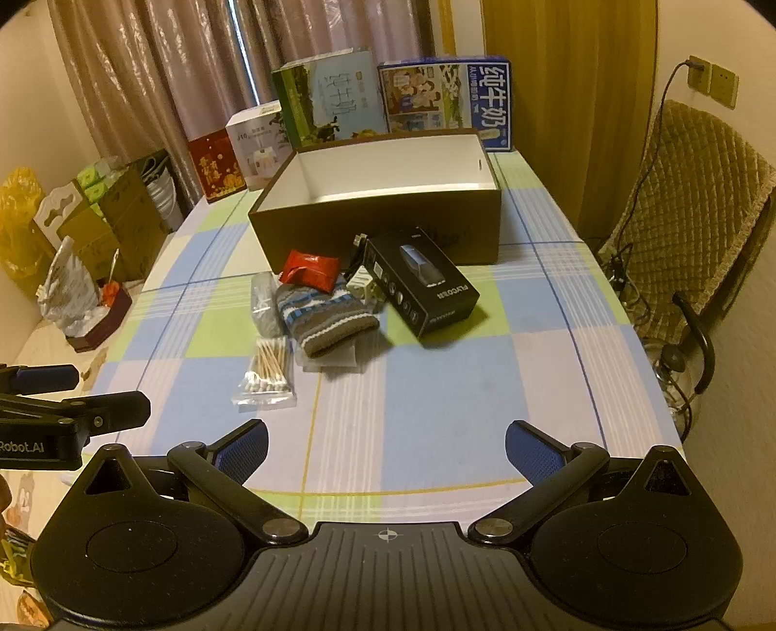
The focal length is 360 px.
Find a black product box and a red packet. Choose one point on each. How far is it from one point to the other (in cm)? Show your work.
Black product box: pixel (413, 272), depth ≈ 40.5 cm
Red packet: pixel (311, 270), depth ≈ 43.2 cm
Offset in the image plane ≈ 12.3 cm
Depth offset = 43.2 - 40.5 = 2.7 cm
Straight-line distance = √(offset in the image plane² + depth offset²) = √(12.3² + 2.7²) = 12.6 cm
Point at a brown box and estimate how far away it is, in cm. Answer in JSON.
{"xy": [435, 182], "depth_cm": 65.4}
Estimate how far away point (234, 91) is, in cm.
129.5
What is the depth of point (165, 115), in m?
1.26
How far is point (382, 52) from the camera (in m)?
1.26
